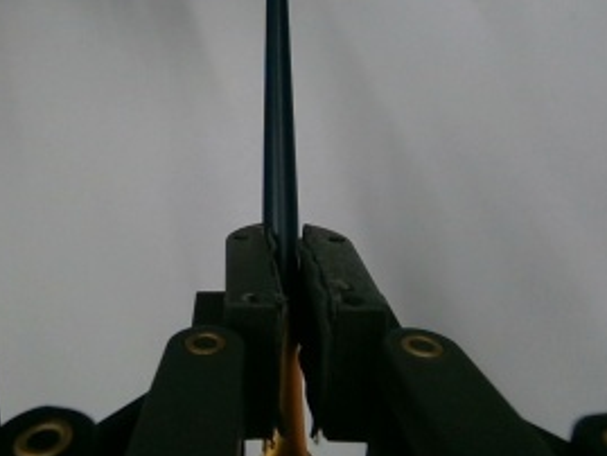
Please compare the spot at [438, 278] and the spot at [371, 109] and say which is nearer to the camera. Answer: The spot at [438, 278]
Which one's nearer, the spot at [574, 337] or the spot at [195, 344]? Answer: The spot at [195, 344]
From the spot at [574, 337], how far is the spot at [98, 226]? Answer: 195mm
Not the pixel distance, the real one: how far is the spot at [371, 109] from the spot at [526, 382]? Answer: 127mm
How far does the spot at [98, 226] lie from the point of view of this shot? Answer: 213mm
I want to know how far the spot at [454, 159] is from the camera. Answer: 219mm
